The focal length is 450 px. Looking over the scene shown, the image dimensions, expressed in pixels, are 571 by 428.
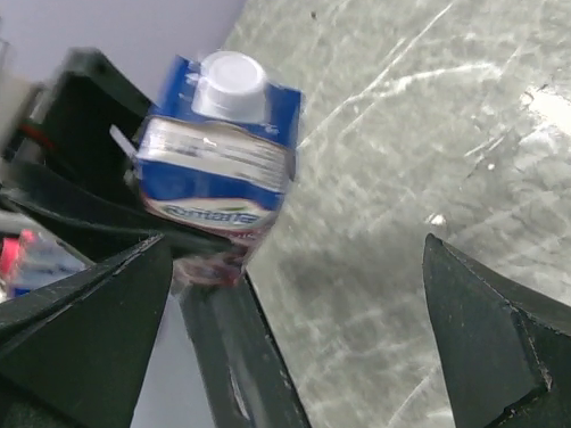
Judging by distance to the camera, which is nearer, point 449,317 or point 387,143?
point 449,317

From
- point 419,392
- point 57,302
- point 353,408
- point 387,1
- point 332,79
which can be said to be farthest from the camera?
point 332,79

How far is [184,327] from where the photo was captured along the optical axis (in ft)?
1.917

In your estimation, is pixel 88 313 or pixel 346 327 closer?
pixel 88 313

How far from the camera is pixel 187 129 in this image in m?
0.197

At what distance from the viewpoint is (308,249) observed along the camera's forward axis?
434mm

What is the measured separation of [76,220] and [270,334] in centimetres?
26.6

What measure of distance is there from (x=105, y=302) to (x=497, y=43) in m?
0.322

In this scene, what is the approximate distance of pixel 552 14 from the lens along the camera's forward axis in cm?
28.5

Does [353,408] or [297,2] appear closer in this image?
[353,408]

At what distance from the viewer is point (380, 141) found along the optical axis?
388mm

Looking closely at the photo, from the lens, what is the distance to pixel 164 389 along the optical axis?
1.949 ft

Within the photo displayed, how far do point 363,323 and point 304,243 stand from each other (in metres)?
0.109

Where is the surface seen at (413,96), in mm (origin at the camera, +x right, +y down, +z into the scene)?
(108, -100, 368)

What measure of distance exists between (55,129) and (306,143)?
271 mm

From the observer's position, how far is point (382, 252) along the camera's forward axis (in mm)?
361

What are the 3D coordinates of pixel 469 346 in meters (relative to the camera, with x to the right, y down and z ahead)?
(0.042, 0.030, 0.102)

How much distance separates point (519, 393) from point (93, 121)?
0.268 metres

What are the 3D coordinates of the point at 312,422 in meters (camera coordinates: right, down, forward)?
(0.023, 0.175, 0.384)

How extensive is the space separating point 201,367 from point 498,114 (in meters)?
0.416

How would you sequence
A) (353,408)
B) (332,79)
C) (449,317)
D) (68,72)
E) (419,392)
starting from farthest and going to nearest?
(332,79), (353,408), (419,392), (68,72), (449,317)

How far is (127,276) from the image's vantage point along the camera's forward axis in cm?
11.8

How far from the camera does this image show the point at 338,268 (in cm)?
39.7
